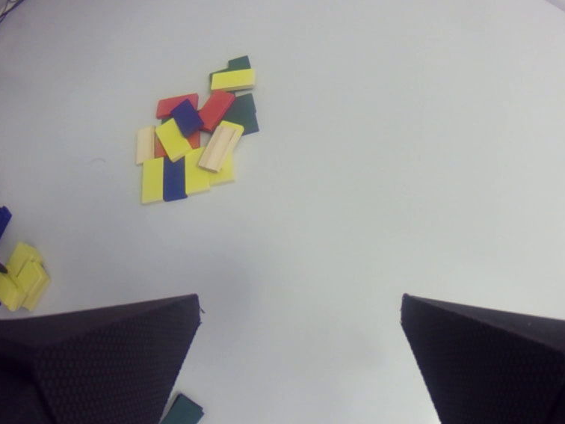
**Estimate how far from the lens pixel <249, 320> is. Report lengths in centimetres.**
Approx. 24.0cm.

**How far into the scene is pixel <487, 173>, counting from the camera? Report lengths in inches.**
Approx. 10.1in.

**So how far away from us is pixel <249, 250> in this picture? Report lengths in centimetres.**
Approx. 25.8cm.

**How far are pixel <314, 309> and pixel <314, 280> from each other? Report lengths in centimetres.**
Approx. 2.1cm.

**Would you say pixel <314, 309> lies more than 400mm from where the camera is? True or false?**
False.

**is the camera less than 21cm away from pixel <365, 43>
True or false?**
False.

